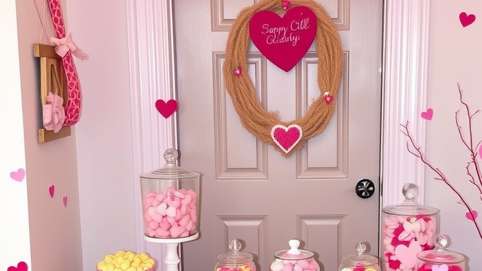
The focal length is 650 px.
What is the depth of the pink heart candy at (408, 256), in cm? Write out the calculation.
Endpoints: (411, 241), (411, 267)
Physical span ≈ 8.9 cm
Span in pixels = 267 − 241 = 26 px
Depth = focal length × physical span / span in pixels = 650 × 8.9 / 26 = 222.5 cm
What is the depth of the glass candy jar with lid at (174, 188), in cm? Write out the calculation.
Endpoints: (170, 148), (170, 238)
Physical span ≈ 29.7 cm
Span in pixels = 238 − 148 = 90 px
Depth = focal length × physical span / span in pixels = 650 × 29.7 / 90 = 214.5 cm
